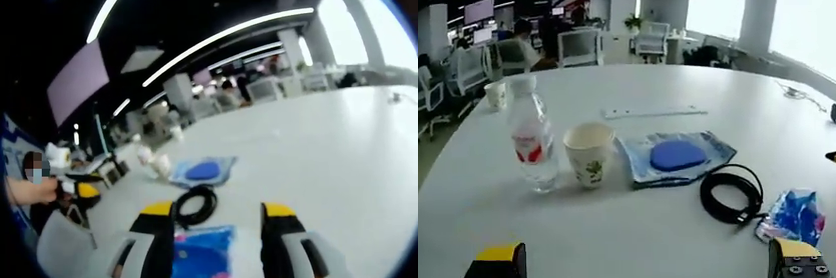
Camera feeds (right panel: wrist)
(1) Could you tell me the width of the paper cup located at column 589, row 153?
A) 0.136 m
B) 0.063 m
Solution: B)
(2) How long is the paper cup located at column 589, row 153 please?
A) 0.057 m
B) 0.090 m
Solution: B)
(3) Camera distance of the blue pouch located at column 676, row 153?
A) 0.390 m
B) 0.575 m
Solution: A)
(4) What distance is the crinkled blue packet located at column 793, row 216 from the camera at?
A) 0.257 m
B) 0.066 m
C) 0.131 m
Solution: A)
(5) Which one is closer up, the paper cup located at column 589, row 153 or the white strip located at column 655, row 112?
A) the paper cup
B) the white strip
Solution: A)
